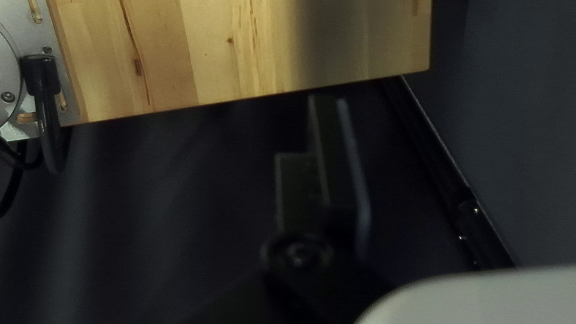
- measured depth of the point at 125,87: 52.6 centimeters
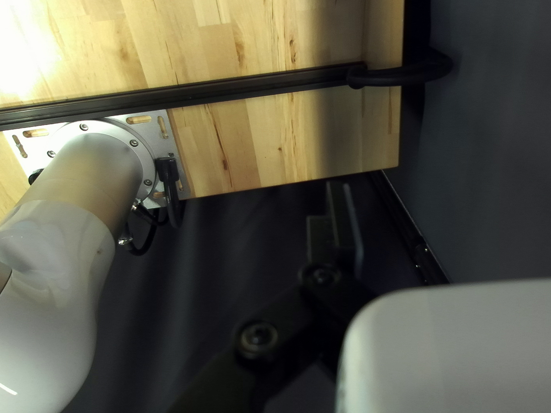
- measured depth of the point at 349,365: 6.9 centimeters
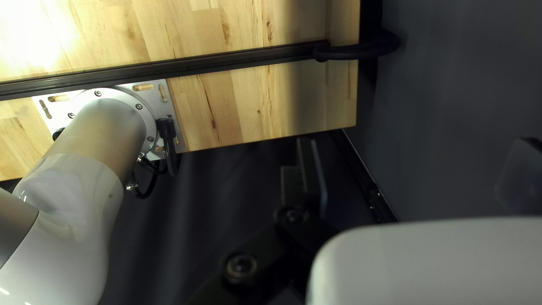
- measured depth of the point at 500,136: 34.6 centimeters
